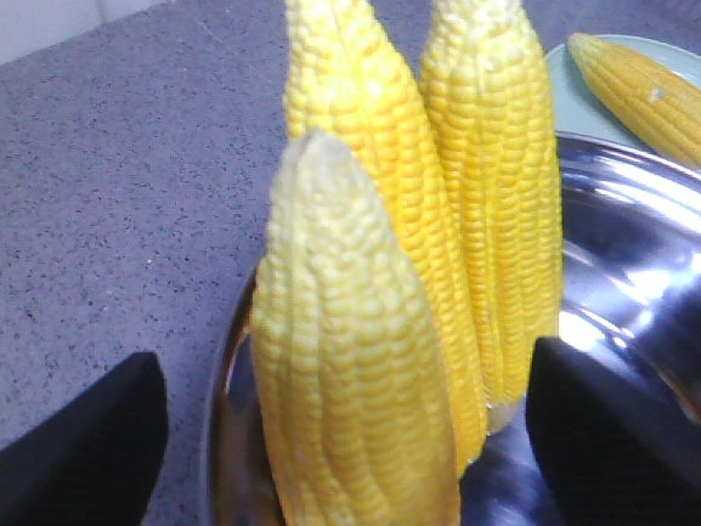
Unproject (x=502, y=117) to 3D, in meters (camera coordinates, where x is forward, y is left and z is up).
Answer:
(0.174, -0.044, 0.043)

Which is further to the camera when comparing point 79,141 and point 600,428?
point 79,141

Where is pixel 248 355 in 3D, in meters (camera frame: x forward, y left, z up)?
(0.175, 0.030, -0.027)

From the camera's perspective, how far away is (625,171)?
0.248 m

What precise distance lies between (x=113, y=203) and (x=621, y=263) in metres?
0.284

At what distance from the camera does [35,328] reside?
315 millimetres

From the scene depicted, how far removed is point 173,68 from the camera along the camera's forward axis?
0.442 metres

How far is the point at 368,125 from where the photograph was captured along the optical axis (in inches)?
5.96

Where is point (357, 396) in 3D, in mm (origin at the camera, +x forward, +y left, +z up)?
(127, -1, -28)

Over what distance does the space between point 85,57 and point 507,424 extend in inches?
15.01

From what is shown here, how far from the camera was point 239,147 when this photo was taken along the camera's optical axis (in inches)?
15.93

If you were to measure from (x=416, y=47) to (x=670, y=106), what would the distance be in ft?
0.642

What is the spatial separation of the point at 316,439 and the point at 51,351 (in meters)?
0.227

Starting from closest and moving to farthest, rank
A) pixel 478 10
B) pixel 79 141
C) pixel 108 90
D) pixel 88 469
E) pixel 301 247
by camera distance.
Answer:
pixel 88 469 → pixel 301 247 → pixel 478 10 → pixel 79 141 → pixel 108 90

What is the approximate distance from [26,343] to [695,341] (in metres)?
0.317

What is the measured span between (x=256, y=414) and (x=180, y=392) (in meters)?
0.151

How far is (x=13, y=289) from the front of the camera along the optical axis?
1.068 feet

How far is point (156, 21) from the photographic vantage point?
471mm

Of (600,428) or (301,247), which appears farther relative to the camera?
(301,247)

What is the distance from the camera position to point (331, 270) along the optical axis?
113mm

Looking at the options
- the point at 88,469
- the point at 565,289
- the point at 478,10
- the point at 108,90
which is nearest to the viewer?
the point at 88,469

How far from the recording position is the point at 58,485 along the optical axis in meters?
0.074

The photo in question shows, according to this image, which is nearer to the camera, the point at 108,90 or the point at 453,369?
the point at 453,369
